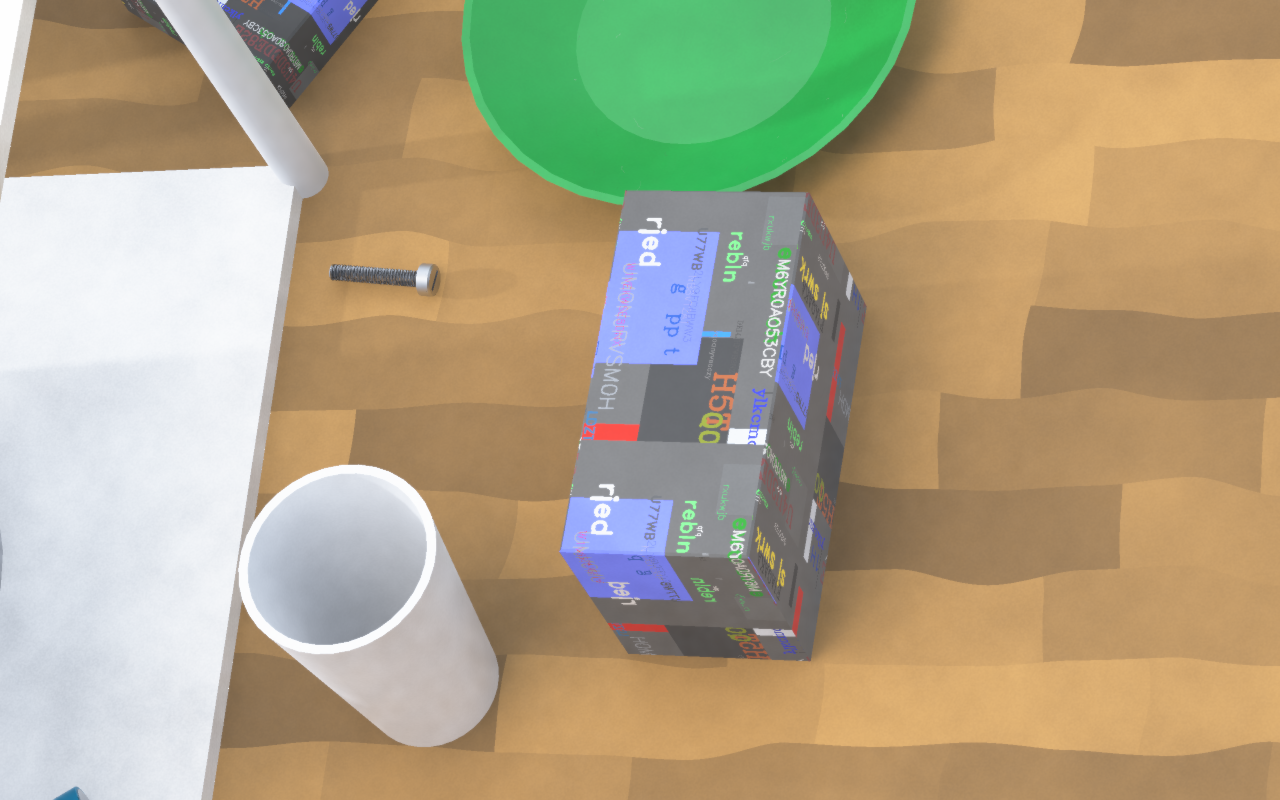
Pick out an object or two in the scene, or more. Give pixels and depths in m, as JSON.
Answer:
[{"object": "bolt", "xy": [390, 276], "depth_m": 1.756}]

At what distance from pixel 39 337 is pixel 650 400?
0.890 ft

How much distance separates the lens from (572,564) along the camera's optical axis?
1612 millimetres

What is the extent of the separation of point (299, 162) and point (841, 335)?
217 millimetres

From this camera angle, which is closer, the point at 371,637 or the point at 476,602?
the point at 371,637

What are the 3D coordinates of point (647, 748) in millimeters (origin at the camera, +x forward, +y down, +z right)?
(1656, 114, 2)

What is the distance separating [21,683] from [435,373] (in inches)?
6.94

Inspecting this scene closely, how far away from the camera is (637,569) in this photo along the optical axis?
5.273ft

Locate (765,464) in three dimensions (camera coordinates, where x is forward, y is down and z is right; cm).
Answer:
(160.0, 2.0, 4.0)

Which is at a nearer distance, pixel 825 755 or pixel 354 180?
pixel 825 755

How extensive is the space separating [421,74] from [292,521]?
23.4 cm

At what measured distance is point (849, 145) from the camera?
1.739 metres

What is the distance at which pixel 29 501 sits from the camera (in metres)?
1.754

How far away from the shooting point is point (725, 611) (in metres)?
1.627

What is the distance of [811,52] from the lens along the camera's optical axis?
1.755 meters

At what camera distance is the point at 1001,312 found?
66.67 inches

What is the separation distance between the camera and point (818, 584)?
5.446 ft
